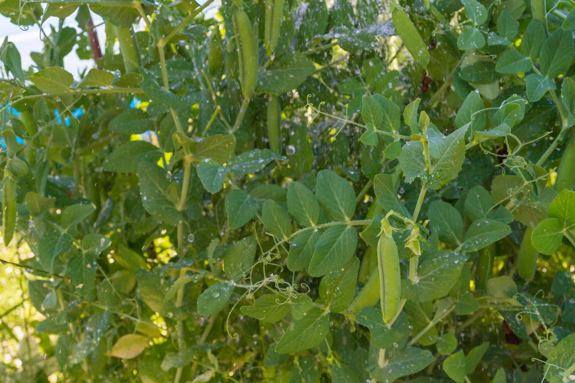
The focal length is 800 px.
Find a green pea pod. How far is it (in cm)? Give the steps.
Position in the image: (246, 51)
Endpoints: (240, 9), (251, 96)
Size in the image = sqrt((251 - 240)**2 + (96 - 9)**2) = 88 px
True size ~ 8.0 cm
Depth = focal length * true size / size in the image = 800 * 8.0 / 88 = 72.7 cm
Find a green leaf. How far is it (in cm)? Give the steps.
Position in the image: (435, 276)
Endpoints: (405, 298), (464, 253)
Size in the image = sqrt((464 - 405)**2 + (298 - 253)**2) = 74 px
True size ~ 6.1 cm
Depth = focal length * true size / size in the image = 800 * 6.1 / 74 = 65.9 cm
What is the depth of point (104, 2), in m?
0.69
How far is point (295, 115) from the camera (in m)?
0.87
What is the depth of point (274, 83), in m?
0.76
